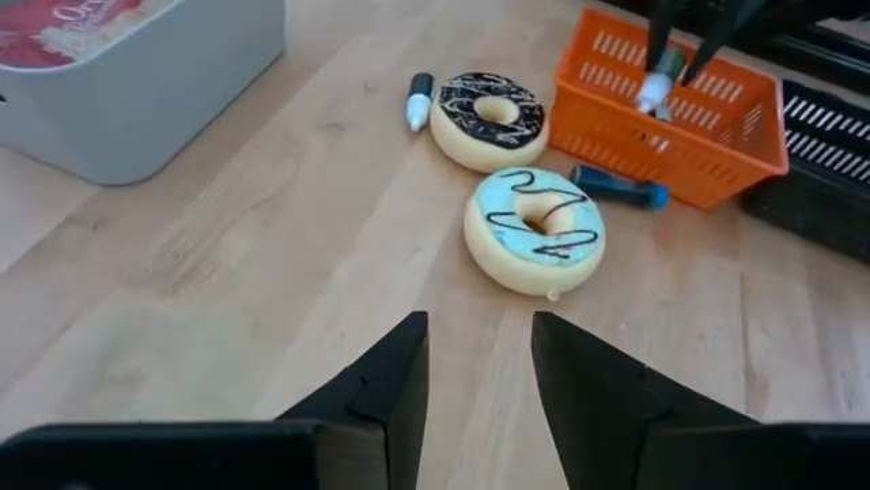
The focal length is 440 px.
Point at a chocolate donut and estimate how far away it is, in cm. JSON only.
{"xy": [488, 117], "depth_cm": 30.9}
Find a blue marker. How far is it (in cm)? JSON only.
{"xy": [619, 187], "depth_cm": 29.4}
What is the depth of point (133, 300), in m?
0.22
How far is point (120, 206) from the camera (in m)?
0.24
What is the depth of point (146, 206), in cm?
24.7
